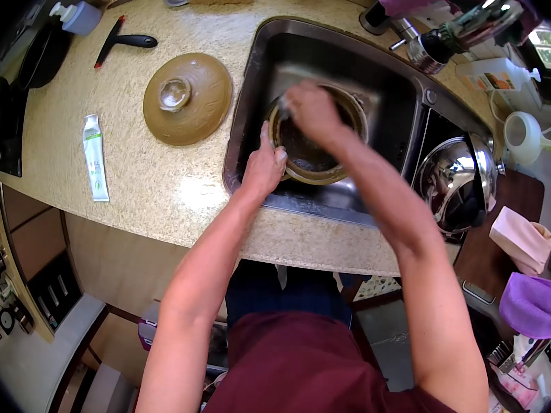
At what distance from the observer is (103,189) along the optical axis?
35.6 centimetres

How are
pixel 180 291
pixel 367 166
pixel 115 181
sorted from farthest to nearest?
pixel 115 181 > pixel 367 166 > pixel 180 291

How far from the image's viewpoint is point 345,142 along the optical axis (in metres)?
0.307

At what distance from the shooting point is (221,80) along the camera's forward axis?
29.8cm

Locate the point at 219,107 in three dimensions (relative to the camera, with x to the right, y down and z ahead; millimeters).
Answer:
(-93, -162, 315)

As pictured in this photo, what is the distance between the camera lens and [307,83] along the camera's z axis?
1.085ft

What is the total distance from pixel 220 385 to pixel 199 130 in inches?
14.57

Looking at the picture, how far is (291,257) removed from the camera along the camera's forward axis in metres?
0.428

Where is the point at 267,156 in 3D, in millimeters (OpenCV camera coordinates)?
(-15, -91, 378)

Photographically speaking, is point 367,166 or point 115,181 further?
point 115,181

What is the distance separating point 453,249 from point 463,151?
29.4cm

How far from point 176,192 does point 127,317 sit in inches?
86.09

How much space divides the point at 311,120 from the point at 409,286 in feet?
0.935

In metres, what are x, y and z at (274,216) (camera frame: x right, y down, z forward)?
(-0.003, 0.019, 0.400)

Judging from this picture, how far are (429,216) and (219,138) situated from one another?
1.153 ft

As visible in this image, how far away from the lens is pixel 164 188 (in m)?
0.373

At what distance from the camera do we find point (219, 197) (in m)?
0.386

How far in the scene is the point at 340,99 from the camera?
381mm

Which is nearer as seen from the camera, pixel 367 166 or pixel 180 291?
pixel 180 291

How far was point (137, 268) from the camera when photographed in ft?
4.909

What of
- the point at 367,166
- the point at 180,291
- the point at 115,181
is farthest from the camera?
the point at 115,181

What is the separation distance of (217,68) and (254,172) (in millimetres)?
198
